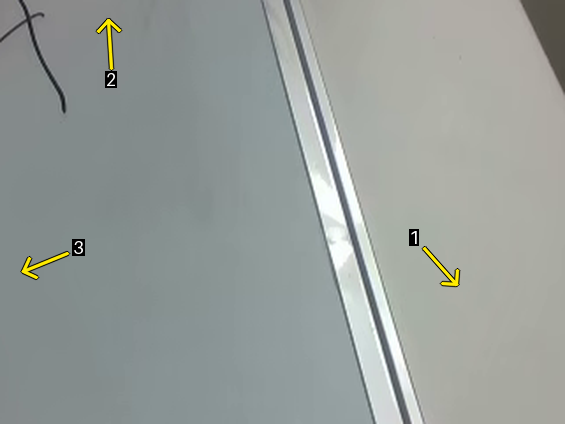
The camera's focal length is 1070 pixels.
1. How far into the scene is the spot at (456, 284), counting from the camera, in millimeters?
471
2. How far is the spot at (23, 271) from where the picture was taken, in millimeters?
463
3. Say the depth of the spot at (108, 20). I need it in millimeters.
564
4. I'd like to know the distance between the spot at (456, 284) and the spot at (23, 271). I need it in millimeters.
189
